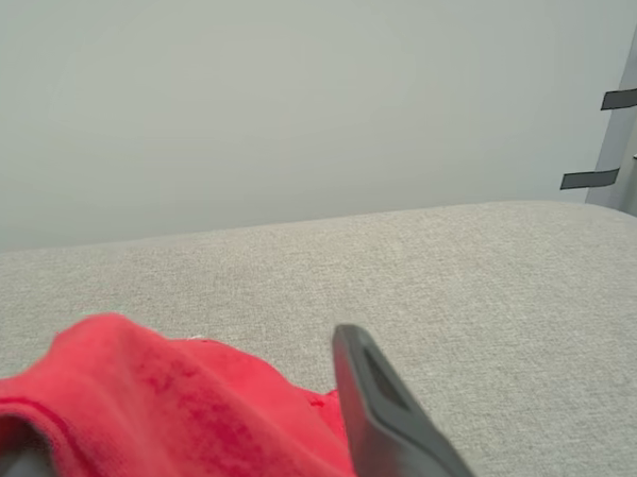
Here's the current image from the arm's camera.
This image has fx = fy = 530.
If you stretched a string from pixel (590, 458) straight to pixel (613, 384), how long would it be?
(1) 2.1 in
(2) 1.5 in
(1) 2.1 in
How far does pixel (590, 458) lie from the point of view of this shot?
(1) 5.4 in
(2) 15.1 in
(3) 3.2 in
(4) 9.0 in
(4) 9.0 in
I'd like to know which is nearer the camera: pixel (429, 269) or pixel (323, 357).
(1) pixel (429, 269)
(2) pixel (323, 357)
(2) pixel (323, 357)
